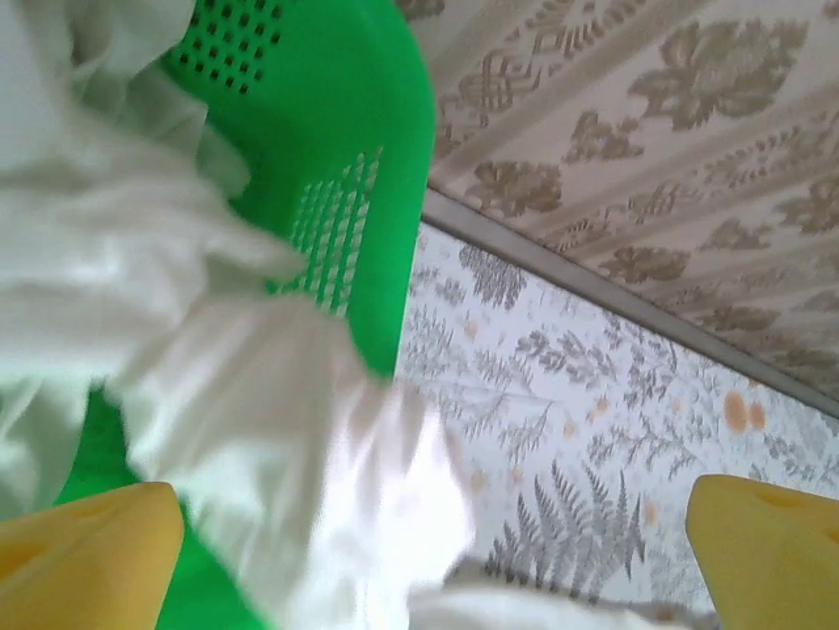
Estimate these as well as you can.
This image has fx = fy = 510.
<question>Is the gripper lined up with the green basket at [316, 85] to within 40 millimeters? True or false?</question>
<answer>False</answer>
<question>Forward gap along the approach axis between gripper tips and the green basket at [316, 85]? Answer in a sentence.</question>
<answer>Along where the gripper points, the separation between its tips and the green basket at [316, 85] is 19.1 centimeters.</answer>
